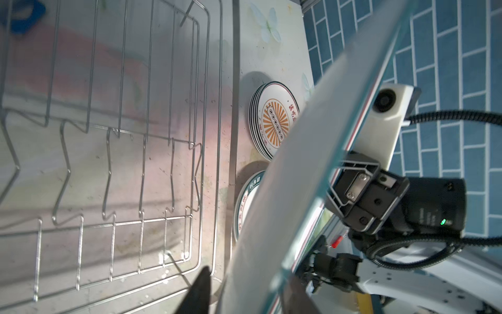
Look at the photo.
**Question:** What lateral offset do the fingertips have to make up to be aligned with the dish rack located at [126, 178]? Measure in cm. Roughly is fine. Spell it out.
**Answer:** left sixteen centimetres

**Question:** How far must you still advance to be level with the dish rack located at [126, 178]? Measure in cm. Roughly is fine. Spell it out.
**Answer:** sixteen centimetres

